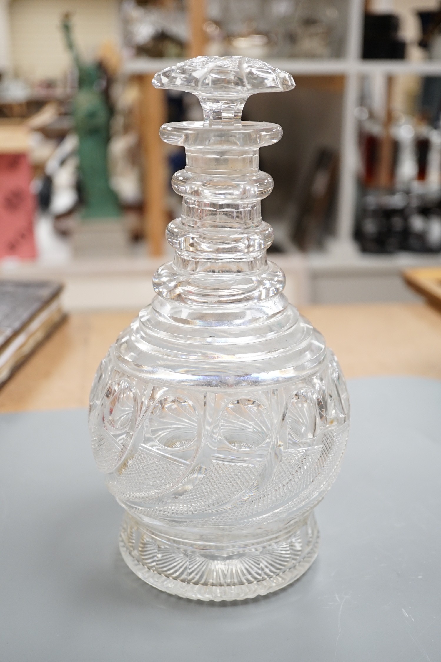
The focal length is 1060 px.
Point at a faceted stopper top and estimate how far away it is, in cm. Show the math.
Location: (223, 83)
Endpoints: (152, 82), (295, 84)
Size in the image = √((295 − 152)² + (84 − 82)²) = 143 px
True size ≈ 6.9 cm
Distance from the camera = focal length × true size / size in the image = 1060 × 6.9 / 143 = 51.1 cm
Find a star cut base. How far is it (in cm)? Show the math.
Location: (219, 561)
Endpoints: (126, 561), (312, 561)
Size in the image = 312 − 126 = 186 px
True size ≈ 9.6 cm
Distance from the camera = focal length × true size / size in the image = 1060 × 9.6 / 186 = 54.7 cm
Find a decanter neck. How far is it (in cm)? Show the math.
Location: (219, 219)
Endpoints: (217, 304), (223, 128)
Size in the image = √((223 − 217)² + (304 − 128)²) = 176 px
True size ≈ 8.8 cm
Distance from the camera = focal length × true size / size in the image = 1060 × 8.8 / 176 = 53.0 cm
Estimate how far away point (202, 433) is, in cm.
51.4
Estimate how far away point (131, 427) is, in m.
0.53
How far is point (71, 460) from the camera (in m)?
0.67
